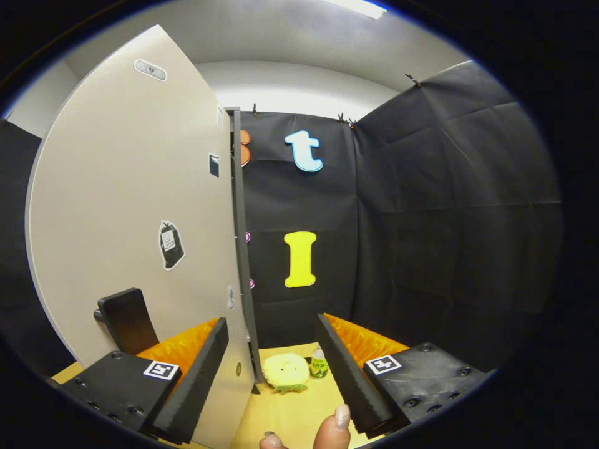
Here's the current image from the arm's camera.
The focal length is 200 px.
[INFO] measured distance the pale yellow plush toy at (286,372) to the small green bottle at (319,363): 11.3cm
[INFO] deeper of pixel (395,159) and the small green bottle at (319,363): Pixel (395,159)
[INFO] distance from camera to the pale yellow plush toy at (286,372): 49.6cm
